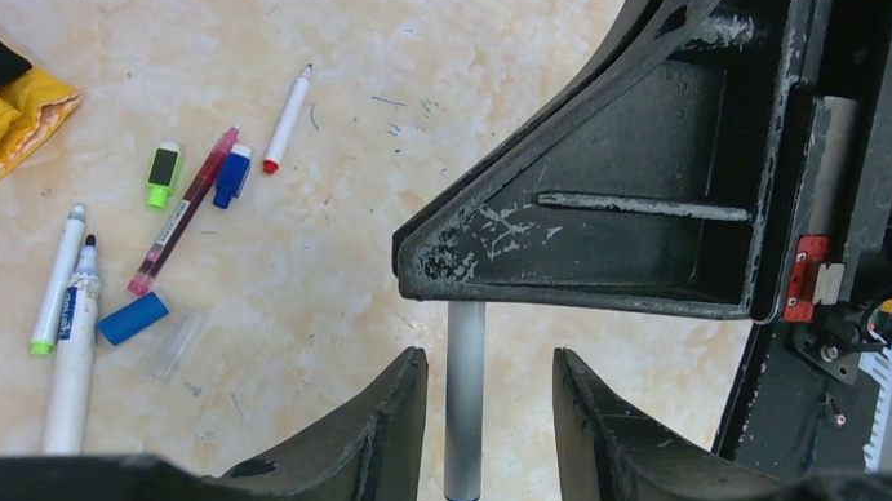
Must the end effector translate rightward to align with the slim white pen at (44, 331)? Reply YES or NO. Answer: NO.
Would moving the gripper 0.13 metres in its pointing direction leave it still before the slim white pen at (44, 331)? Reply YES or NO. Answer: NO.
